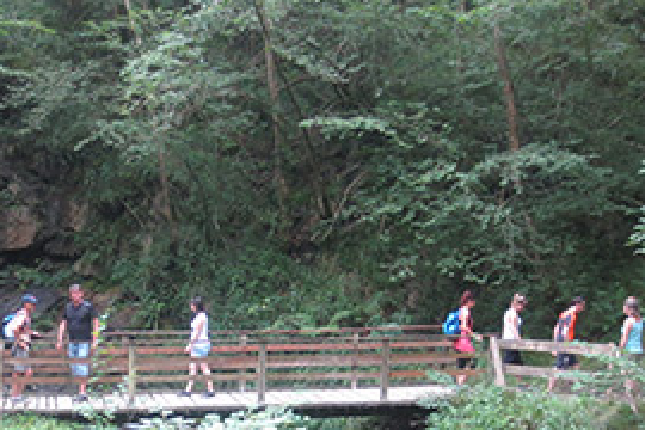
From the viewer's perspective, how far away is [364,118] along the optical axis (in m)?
17.4

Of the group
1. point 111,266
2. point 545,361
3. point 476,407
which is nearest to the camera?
point 476,407

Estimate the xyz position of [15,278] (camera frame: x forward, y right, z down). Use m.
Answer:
(22.00, -9.10, 1.88)

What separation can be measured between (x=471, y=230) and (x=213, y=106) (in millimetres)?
6887

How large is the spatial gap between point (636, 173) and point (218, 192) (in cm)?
1041

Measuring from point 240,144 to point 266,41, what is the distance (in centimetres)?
422

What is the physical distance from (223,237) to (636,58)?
10.8m

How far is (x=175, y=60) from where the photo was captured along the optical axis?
17.5 m

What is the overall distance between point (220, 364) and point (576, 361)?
6140 mm

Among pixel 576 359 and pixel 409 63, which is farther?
pixel 409 63

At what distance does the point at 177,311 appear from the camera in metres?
20.3

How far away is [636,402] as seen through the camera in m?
9.73

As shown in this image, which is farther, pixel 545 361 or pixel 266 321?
pixel 266 321

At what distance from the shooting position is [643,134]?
1709 centimetres

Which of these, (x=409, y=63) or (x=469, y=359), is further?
(x=409, y=63)

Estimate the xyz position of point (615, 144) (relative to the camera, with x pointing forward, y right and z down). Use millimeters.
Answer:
(16951, 6049, -1399)

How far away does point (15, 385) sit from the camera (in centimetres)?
1134

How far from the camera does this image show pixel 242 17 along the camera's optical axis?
684 inches

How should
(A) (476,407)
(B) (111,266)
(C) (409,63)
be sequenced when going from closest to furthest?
1. (A) (476,407)
2. (C) (409,63)
3. (B) (111,266)

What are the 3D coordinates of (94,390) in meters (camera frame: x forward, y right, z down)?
(11.97, -3.70, 2.84)

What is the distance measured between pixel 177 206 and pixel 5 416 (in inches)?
450

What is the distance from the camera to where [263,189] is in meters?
21.7

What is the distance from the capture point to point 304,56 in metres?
17.9
